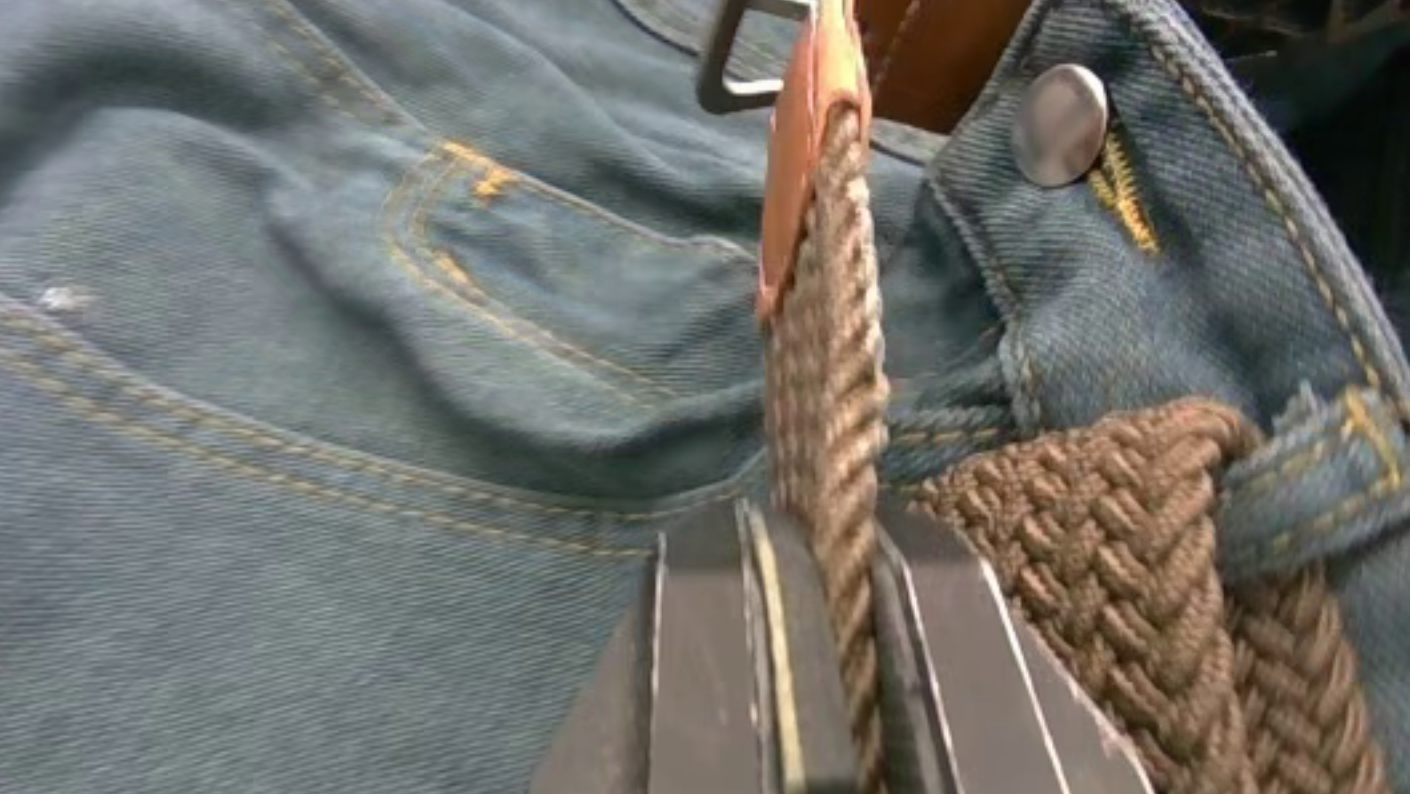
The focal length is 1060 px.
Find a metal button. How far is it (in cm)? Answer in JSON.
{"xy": [1059, 129], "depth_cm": 12.3}
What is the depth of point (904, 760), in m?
0.065
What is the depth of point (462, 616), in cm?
13.5
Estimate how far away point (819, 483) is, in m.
0.079
